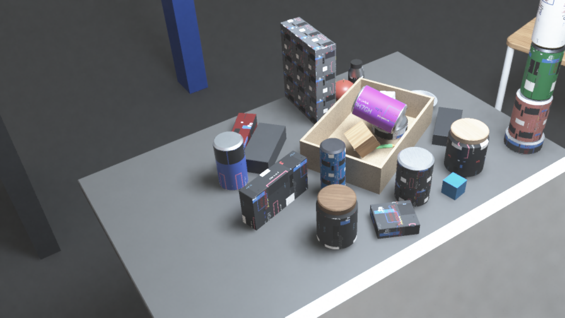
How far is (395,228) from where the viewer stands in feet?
3.749

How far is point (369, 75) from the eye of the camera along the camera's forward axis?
1.633 meters

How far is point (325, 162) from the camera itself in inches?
46.86

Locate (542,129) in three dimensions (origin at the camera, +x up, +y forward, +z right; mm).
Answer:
(65, 1291, 581)

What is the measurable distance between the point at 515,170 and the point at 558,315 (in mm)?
318

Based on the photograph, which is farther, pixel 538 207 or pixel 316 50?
pixel 316 50

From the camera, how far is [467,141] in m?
1.220

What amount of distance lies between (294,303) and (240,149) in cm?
35.4

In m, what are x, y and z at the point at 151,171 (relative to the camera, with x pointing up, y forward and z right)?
(-0.030, 1.362, -0.308)

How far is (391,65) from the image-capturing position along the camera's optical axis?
1.668 metres

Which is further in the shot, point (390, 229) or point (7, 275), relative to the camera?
point (7, 275)

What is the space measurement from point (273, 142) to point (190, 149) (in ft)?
0.712

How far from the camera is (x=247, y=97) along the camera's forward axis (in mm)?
2965

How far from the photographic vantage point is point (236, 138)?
124.1 centimetres

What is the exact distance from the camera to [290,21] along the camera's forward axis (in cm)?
143.7

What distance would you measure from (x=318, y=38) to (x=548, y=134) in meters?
1.663

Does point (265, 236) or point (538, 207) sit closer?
point (538, 207)
